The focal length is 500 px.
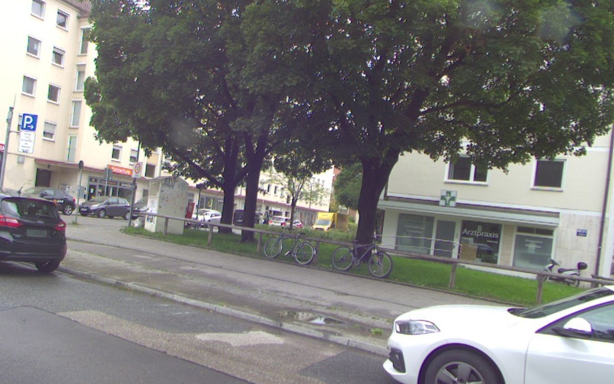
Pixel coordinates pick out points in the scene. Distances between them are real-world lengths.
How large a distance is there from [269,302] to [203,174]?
15284 mm

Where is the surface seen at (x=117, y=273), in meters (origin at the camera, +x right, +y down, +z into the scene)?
(-3.79, 1.57, 9.67)

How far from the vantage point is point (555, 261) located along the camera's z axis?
981 inches

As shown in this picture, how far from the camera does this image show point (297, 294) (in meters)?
9.99

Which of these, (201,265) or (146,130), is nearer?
(201,265)

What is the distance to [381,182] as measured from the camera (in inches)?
615

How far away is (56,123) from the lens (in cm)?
3691

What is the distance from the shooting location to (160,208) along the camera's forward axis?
18.3m

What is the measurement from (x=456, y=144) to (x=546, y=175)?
861 centimetres

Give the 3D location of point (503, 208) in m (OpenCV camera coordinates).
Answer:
(9.93, 0.81, 26.62)

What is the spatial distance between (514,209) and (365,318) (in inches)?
794

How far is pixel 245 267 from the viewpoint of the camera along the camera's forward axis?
12698mm

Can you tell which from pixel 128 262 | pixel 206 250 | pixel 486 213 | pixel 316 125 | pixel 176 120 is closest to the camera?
pixel 128 262

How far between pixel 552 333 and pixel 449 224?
23654 mm

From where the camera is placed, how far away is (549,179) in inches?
1022

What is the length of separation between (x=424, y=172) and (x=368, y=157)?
1366cm

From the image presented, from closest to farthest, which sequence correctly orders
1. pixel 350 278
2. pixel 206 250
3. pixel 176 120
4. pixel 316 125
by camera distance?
pixel 350 278 → pixel 316 125 → pixel 206 250 → pixel 176 120

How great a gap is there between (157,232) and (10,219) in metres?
10.1

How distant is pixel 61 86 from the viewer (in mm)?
37097

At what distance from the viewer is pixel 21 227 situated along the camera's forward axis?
325 inches

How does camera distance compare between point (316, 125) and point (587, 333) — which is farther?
point (316, 125)

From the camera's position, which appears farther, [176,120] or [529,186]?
[529,186]

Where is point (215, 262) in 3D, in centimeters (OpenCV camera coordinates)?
(-243, 178, 1298)
